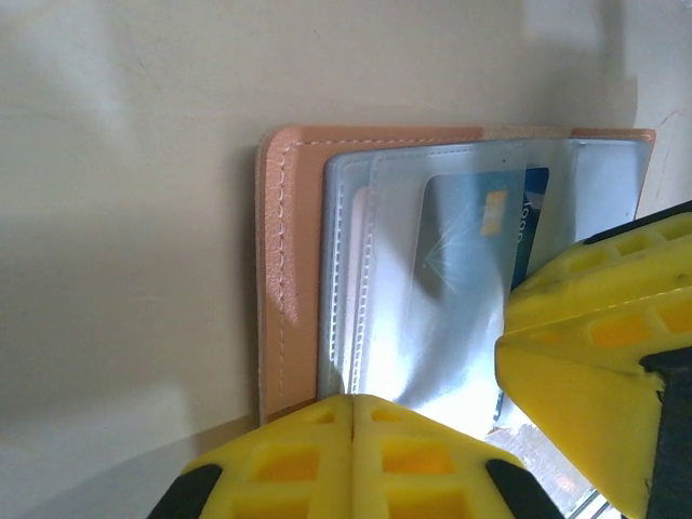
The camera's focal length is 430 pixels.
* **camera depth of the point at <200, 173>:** 0.069m
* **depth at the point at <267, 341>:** 0.079m
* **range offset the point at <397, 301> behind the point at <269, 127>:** 0.021m
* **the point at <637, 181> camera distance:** 0.156m
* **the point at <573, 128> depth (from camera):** 0.130m
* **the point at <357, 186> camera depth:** 0.078m
